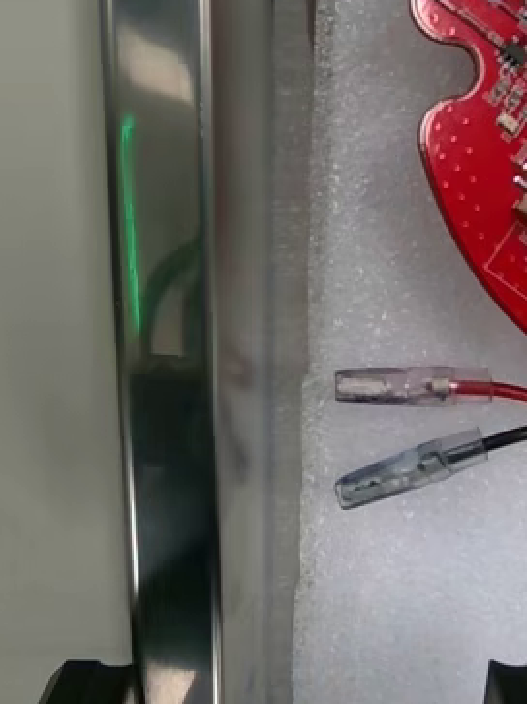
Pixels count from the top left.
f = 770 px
Question: Depth to pixel (297, 656), please.
Answer: 12.2 centimeters

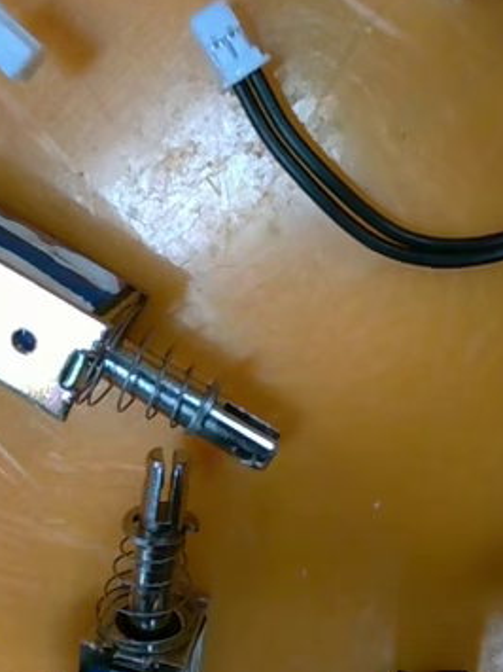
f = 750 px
Question: Depth to pixel (352, 322), please.
Answer: 8.8 centimeters

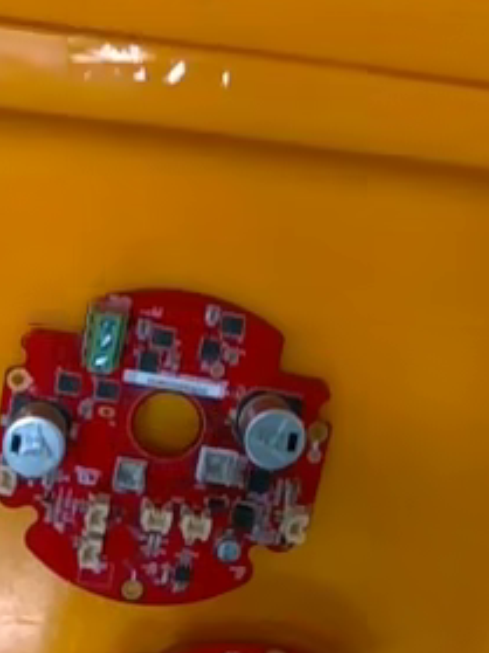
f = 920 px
Question: Depth to pixel (125, 289), please.
Answer: 24.9 centimeters

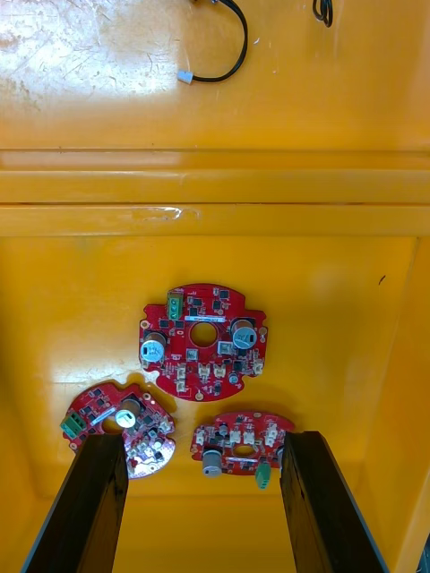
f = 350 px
Question: Depth to pixel (369, 425), please.
Answer: 29.8 centimeters

